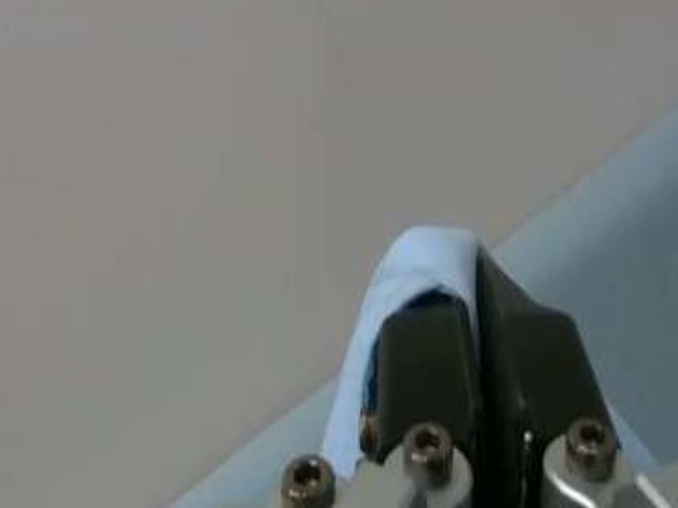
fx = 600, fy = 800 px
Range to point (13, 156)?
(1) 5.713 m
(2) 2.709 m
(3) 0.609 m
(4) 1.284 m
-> 3
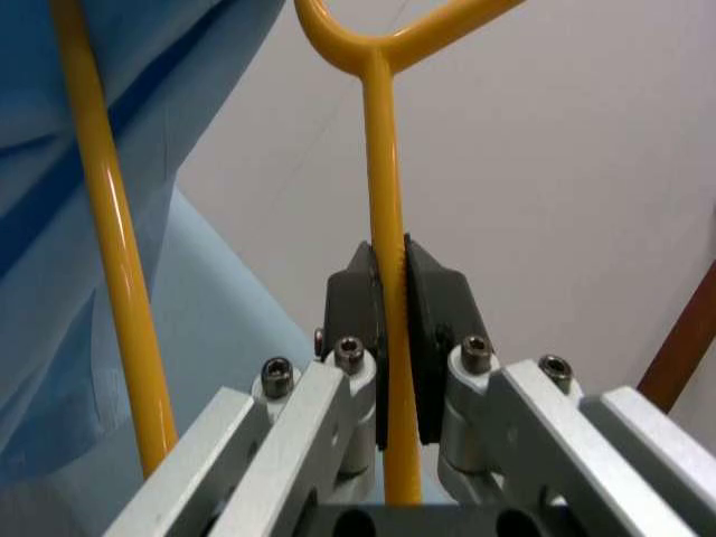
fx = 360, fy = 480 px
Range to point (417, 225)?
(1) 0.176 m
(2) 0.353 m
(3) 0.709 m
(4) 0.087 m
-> 3
